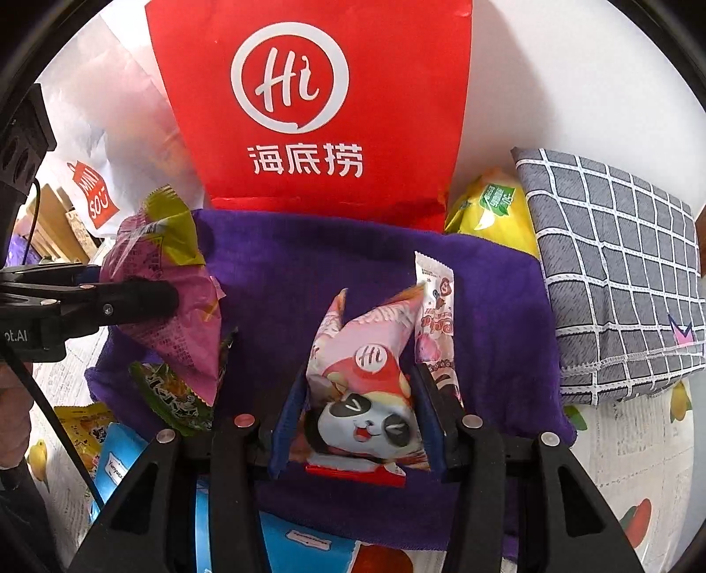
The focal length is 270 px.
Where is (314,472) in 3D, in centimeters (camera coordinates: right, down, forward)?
(-2.5, 9.8, 13.1)

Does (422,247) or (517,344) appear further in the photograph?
(422,247)

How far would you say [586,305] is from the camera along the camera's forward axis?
0.15m

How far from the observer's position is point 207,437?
0.225 ft

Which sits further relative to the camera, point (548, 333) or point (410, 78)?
point (548, 333)

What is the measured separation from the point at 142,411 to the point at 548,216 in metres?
0.35

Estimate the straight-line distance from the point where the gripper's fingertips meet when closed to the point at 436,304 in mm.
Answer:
69

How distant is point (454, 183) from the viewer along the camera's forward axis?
262 mm

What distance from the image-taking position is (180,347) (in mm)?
115

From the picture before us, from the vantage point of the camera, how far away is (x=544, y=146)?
20.1 cm

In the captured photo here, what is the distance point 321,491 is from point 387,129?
0.731 feet

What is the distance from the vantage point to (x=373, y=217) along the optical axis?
0.21 m

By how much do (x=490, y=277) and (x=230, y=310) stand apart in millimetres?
208

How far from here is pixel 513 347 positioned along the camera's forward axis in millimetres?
159

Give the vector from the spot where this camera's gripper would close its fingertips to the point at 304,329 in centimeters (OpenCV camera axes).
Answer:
(-4.1, -1.5, 6.6)

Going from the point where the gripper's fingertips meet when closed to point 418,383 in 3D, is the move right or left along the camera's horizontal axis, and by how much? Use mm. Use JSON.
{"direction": "right", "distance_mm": 22}

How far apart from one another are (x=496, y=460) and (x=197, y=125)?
0.886ft

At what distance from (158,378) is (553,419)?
23.7 centimetres

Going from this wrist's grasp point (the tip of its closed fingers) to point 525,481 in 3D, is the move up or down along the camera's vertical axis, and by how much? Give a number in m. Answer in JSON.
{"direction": "down", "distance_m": 0.018}

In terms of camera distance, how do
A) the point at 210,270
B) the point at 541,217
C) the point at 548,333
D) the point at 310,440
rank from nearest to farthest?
the point at 310,440, the point at 548,333, the point at 541,217, the point at 210,270

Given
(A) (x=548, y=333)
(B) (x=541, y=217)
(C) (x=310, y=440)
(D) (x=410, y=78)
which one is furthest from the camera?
(B) (x=541, y=217)

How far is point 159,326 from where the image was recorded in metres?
0.11

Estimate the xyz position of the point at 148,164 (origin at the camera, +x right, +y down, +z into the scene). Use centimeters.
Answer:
(-20.7, -13.4, 18.2)

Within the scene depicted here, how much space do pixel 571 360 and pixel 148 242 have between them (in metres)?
0.25

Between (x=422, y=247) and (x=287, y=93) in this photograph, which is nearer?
(x=287, y=93)

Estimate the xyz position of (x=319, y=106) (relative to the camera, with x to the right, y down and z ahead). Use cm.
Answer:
(-2.5, -12.4, 14.0)

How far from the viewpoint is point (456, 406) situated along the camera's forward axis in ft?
0.28
